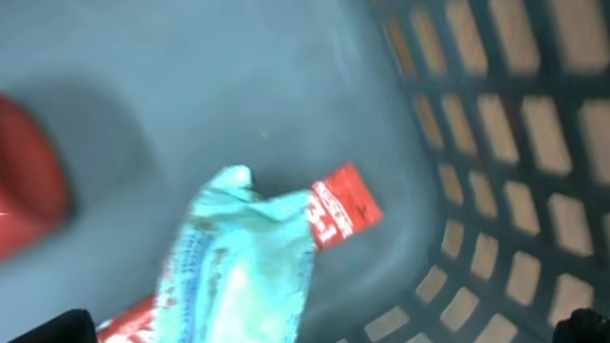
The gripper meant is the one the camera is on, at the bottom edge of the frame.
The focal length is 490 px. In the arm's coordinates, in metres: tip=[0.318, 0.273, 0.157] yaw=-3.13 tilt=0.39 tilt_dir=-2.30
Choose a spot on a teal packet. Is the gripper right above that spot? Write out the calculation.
Teal packet: at (237, 269)
Spot straight below the gripper: (271, 220)
Offset right in the image ≈ -0.012 m
Offset up in the image ≈ -0.015 m
Image right, in the arm's axes = (cos(yaw), sin(yaw)) = (cos(-3.13), sin(-3.13)) = (-1.000, -0.012)
Image up, in the arm's axes = (-sin(yaw), cos(yaw)) = (0.012, -1.000)
Move = offset right × image right + offset up × image up = -0.012 × (-1.000, -0.012) + (-0.015) × (0.012, -1.000) = (0.012, 0.015) m
Goal = tip + move = (0.318, 0.273) + (0.012, 0.015) = (0.330, 0.288) m
Distance to move = √(0.012² + 0.015²) = 0.019 m
Lined up (within 0.02 m)? 0.019 < 0.02, so yes
